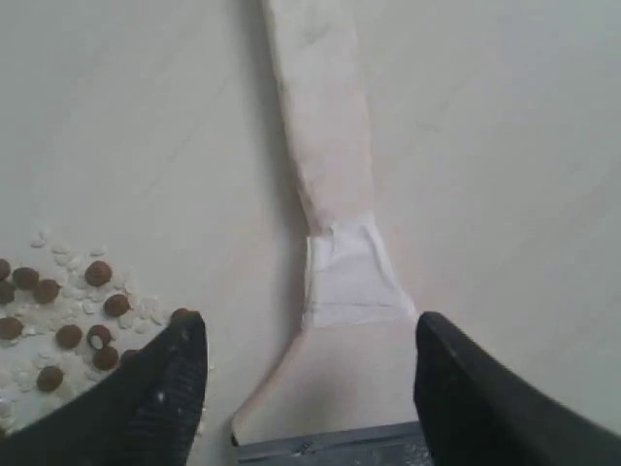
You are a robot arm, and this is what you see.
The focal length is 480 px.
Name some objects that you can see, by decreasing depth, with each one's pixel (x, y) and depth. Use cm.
brown round bead: [49, 378]; 17.1 cm
small white flake: [142, 326]; 16.9 cm
brown round bead: [106, 358]; 16.9 cm
small white flake: [125, 321]; 16.9 cm
small white flake: [87, 308]; 16.8 cm
brown round bead: [68, 337]; 16.7 cm
brown round bead: [116, 305]; 16.7 cm
small white flake: [61, 259]; 16.6 cm
brown round bead: [98, 336]; 16.6 cm
small white flake: [58, 248]; 16.6 cm
brown round bead: [46, 291]; 16.6 cm
brown round bead: [98, 273]; 16.5 cm
brown round bead: [23, 278]; 16.4 cm

